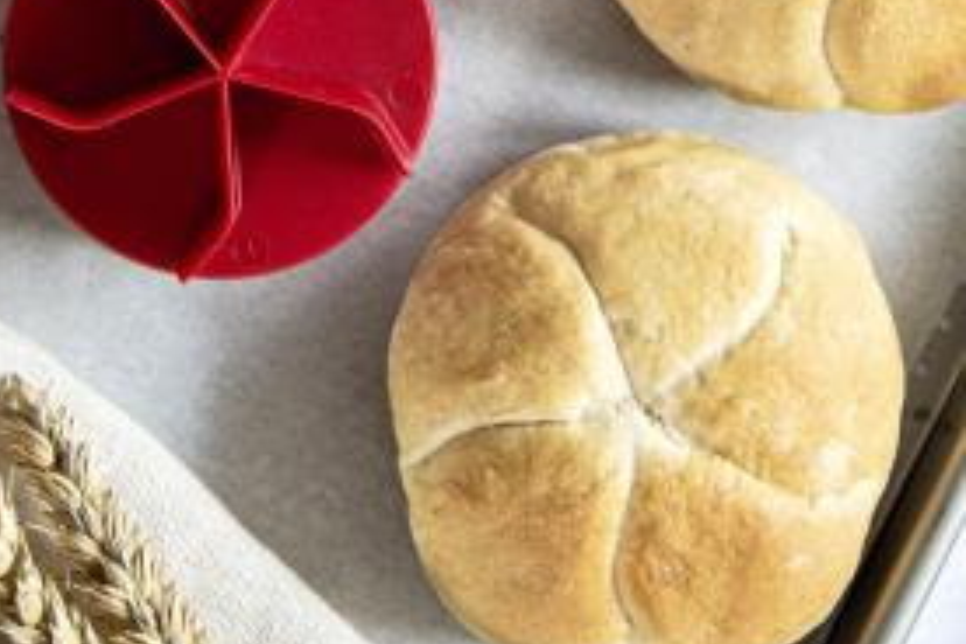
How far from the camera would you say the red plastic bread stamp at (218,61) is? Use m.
~0.579 m

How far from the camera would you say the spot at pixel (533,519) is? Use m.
~0.590 m

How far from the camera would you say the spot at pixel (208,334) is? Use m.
~0.625 m

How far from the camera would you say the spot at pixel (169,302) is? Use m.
~0.624 m

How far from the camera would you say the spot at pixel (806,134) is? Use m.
~0.632 m

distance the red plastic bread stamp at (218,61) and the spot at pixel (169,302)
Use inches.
~2.5 in

